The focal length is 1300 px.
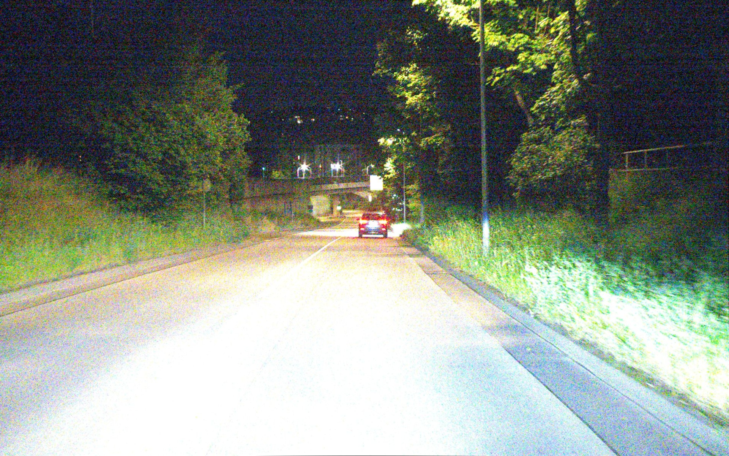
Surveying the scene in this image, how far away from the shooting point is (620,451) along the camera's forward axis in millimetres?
8186

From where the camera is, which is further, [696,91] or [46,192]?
[696,91]

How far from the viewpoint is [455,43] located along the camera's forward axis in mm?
43050

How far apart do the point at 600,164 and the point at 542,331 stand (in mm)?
10378

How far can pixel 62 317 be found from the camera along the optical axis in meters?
17.7

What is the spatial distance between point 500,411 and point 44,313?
33.6 feet

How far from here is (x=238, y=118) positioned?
56.6m

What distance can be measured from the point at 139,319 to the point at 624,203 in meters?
11.9

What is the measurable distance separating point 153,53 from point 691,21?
116ft

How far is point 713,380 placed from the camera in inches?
336

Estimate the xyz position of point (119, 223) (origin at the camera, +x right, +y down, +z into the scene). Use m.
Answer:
(-6.72, 0.01, 36.09)

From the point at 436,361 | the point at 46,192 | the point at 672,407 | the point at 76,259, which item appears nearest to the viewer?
the point at 672,407

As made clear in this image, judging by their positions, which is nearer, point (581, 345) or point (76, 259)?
point (581, 345)

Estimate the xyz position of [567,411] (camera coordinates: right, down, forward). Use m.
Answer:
(1.55, 1.40, 9.78)

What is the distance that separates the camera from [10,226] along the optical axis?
2499 centimetres

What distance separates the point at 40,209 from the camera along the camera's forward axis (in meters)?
30.9

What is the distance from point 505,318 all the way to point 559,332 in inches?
130

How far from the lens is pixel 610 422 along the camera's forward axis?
919 centimetres

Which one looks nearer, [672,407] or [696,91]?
[672,407]

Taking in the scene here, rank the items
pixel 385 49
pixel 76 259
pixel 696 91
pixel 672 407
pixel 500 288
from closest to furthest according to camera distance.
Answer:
pixel 672 407 → pixel 500 288 → pixel 76 259 → pixel 696 91 → pixel 385 49

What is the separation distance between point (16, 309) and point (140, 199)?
25415mm

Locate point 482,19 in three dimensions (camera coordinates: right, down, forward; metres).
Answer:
(3.29, -5.53, 35.62)

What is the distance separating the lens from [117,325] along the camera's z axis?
16.6m
